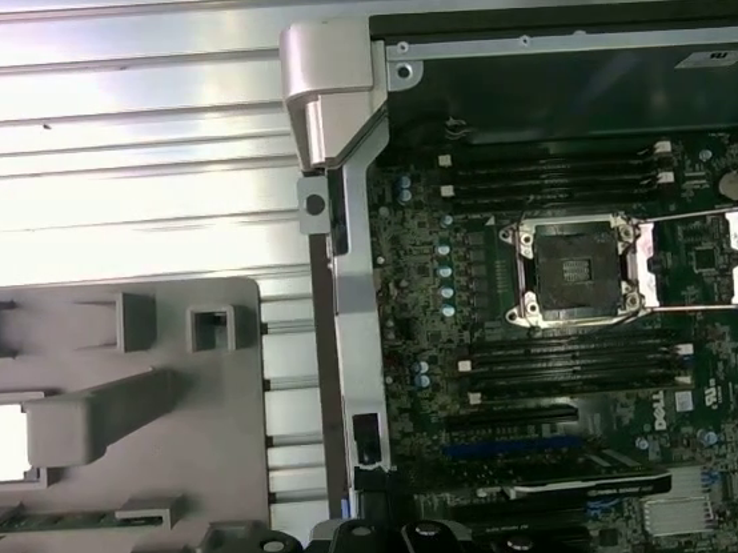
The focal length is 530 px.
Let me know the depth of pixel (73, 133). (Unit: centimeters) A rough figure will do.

37 cm.

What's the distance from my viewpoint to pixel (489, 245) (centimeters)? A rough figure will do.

36 cm.

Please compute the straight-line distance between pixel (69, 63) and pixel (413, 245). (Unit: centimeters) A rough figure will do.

28 cm.

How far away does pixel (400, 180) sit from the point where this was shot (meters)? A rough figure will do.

0.36 m.

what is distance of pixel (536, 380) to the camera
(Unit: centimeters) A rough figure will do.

36 cm.

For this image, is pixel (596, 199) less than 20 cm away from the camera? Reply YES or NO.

NO.

